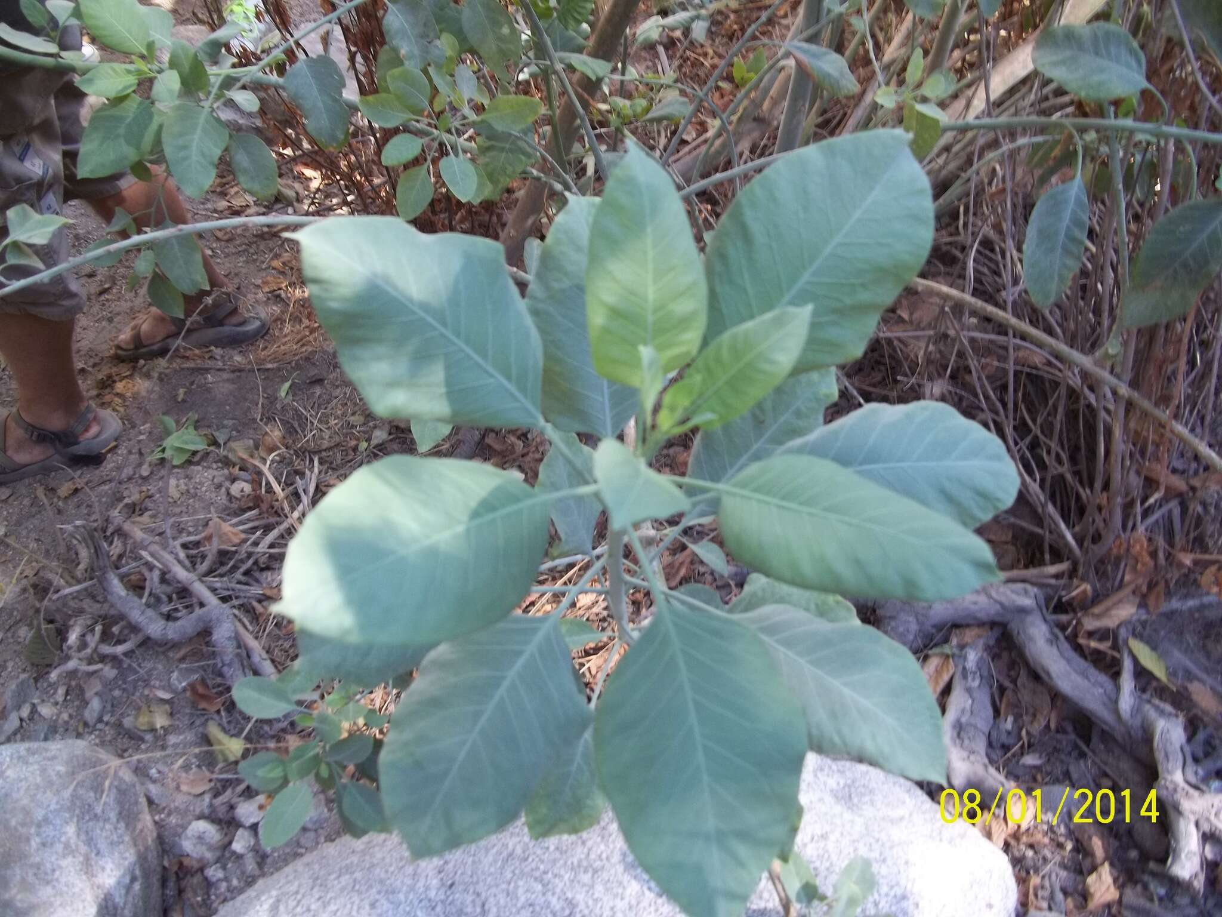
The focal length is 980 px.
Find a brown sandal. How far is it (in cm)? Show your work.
Location: (206, 329)
Endpoints: (115, 354), (264, 312)
Apparent span = sqrt((264 - 115)^2 + (354 - 312)^2) = 155 px
True span ≈ 25.2 cm
Depth = focal length * true span / apparent span = 980 * 25.2 / 155 = 159.3 cm
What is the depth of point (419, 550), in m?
0.559
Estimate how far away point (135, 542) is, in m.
1.370
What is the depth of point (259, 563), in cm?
135.9
